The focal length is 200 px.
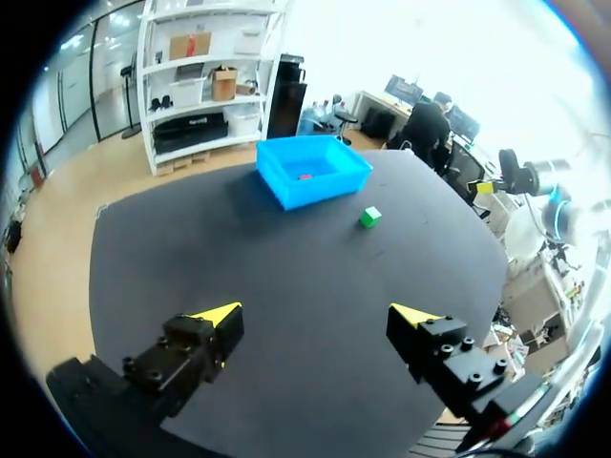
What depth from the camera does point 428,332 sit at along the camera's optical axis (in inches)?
2.57

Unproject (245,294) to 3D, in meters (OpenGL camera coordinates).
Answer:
(-0.099, -0.088, -0.269)

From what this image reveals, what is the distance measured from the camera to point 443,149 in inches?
61.99

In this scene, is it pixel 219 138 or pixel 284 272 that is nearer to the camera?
pixel 284 272

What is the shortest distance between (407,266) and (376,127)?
287.4cm

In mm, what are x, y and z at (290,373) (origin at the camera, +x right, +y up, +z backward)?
(-31, -180, -212)

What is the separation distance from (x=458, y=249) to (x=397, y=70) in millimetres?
3204

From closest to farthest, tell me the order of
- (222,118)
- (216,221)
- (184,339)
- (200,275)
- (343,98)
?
1. (184,339)
2. (200,275)
3. (216,221)
4. (222,118)
5. (343,98)

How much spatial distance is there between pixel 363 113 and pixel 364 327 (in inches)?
121.36

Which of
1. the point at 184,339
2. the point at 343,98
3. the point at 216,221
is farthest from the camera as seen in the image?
the point at 343,98

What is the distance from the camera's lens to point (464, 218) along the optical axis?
0.59m

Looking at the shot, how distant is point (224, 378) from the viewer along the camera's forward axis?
186 millimetres

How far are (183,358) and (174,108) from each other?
1.73 meters

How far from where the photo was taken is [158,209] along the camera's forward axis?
1.039ft

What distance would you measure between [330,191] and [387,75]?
3.07 metres

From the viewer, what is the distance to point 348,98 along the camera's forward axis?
2260 mm

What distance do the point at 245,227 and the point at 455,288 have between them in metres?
0.47

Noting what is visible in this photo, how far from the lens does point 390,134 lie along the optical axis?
2.78 meters

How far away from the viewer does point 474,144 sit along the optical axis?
73.82 inches

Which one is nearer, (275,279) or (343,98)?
(275,279)

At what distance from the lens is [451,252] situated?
0.44m

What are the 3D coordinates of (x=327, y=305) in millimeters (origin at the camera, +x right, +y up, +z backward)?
(20, -108, -288)

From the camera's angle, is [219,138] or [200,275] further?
[219,138]
